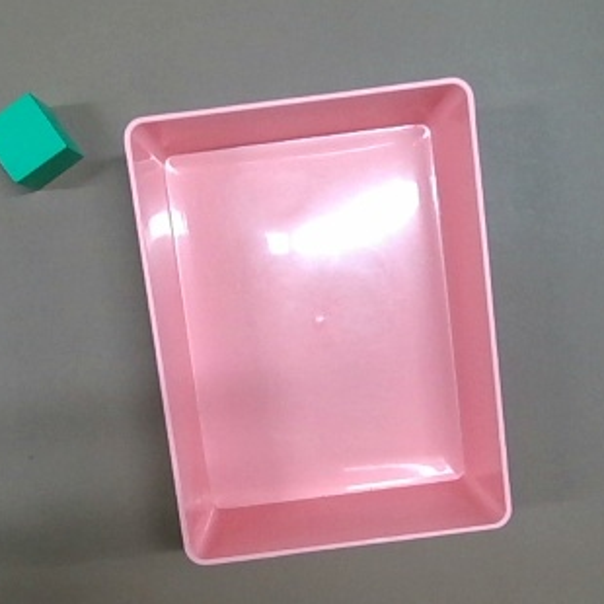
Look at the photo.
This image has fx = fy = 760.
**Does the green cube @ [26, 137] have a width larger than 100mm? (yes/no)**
No

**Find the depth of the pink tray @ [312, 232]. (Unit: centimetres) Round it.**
Roughly 62cm.

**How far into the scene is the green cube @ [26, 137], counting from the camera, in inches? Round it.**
22in or so.

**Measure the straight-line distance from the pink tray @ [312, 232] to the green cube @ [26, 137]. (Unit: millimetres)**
Close to 231mm.

